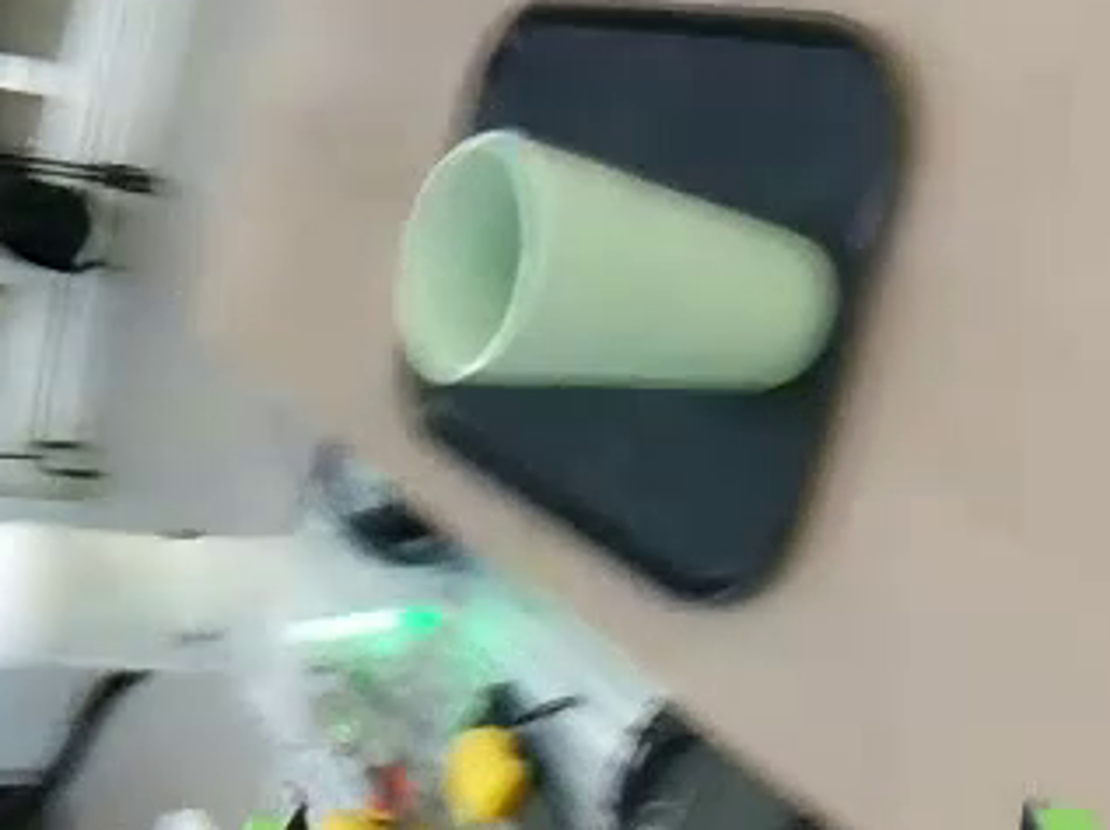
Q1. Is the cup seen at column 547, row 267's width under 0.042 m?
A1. No.

